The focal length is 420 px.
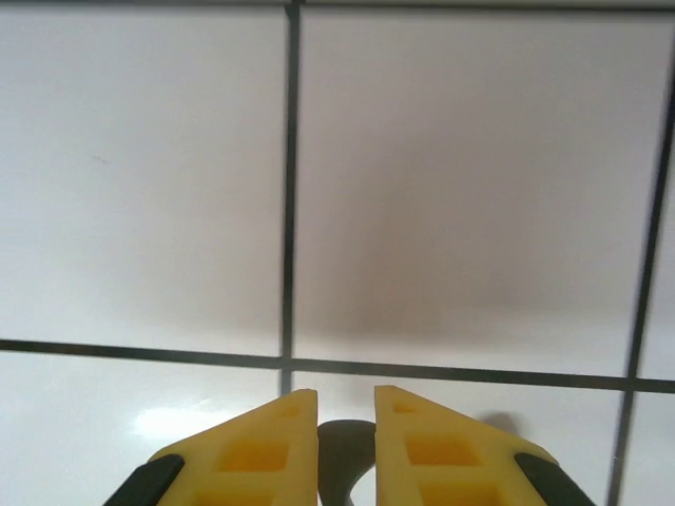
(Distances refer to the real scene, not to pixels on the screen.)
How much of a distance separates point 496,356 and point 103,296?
0.117m

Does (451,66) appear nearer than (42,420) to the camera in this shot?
Yes

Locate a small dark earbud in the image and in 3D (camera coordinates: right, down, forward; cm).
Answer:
[347,454], at (0.2, 4.4, 9.3)

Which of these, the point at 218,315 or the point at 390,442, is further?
the point at 218,315

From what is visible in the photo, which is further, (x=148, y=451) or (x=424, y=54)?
(x=148, y=451)

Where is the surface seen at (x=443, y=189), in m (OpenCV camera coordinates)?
(0.029, -0.019, 0.114)

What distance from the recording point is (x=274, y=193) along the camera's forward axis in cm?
11.7

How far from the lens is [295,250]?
4.69 inches

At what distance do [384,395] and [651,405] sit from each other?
0.294ft

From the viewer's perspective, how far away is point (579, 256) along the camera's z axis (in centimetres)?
11.5

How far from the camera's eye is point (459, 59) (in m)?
0.109

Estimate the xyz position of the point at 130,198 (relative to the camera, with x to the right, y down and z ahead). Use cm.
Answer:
(-6.0, -1.7, 12.0)

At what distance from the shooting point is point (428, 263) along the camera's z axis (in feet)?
0.385

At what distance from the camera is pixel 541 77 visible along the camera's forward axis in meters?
0.109

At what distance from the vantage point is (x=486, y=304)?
11.8 centimetres

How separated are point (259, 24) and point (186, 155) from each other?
1.60 inches

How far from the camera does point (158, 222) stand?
12.0 centimetres

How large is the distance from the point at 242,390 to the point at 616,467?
114 millimetres
